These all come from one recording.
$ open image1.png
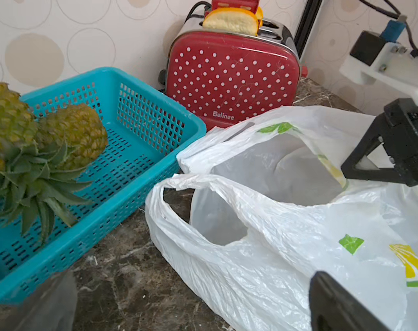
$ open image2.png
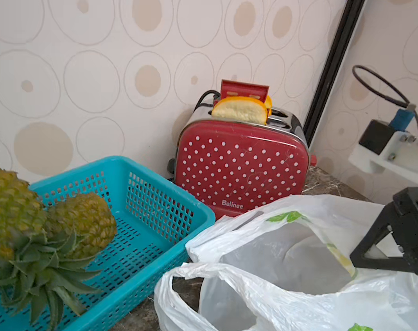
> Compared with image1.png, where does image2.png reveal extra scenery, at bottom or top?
top
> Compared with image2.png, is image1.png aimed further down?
yes
